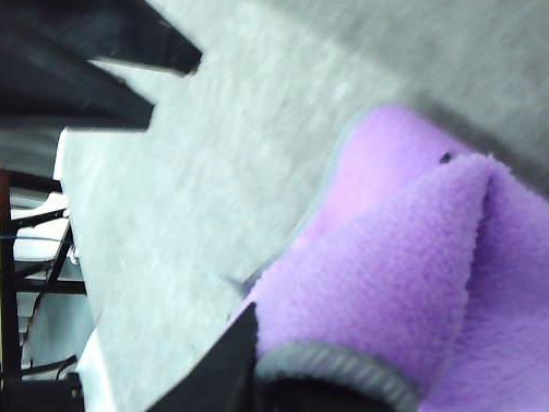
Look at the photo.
Prompt: Ranking the point at x=103, y=390 and the point at x=366, y=69 by distance from the camera, which comes out farther? Answer in a sentence.
Response: Of the point at x=103, y=390 and the point at x=366, y=69, the more distant from the viewpoint is the point at x=103, y=390.

Prompt: Ranking the point at x=379, y=334 and the point at x=222, y=169 by distance from the camera, which comes out farther? Answer in a sentence.
Response: Of the point at x=379, y=334 and the point at x=222, y=169, the more distant from the viewpoint is the point at x=222, y=169.

Prompt: Ranking the point at x=291, y=24 and the point at x=536, y=259 by distance from the camera, which comes out farther? Answer in a sentence.
Response: Of the point at x=291, y=24 and the point at x=536, y=259, the more distant from the viewpoint is the point at x=291, y=24.

Prompt: What is the depth value of the point at x=154, y=95? Roughly is fine. Answer in a sentence.
Response: Looking through the camera, the point at x=154, y=95 is about 41cm away.

